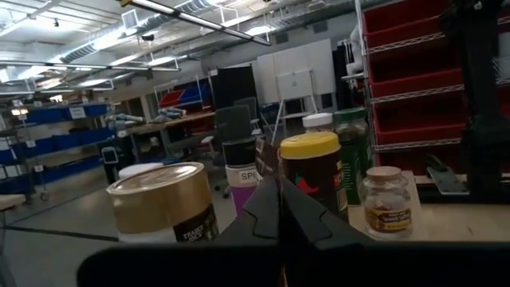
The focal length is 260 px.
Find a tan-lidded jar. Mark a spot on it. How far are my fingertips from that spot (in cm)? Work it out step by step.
Where the fingertips would meet: pixel (280, 190), depth ≈ 11.0 cm
Tan-lidded jar: pixel (162, 202), depth ≈ 13.6 cm
Forward = object depth − fingertip depth = 13.6 − 11.0 = 2.6 cm
Right of the fingertips ≈ -6.0 cm
Down from the fingertips ≈ 1.1 cm
Distance = √(forward² + right² + down²) = √(2.6² + (-6.0)² + 1.1²) = 6.6 cm
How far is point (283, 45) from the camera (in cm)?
557.7
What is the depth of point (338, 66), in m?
4.91
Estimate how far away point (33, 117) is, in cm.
490.7
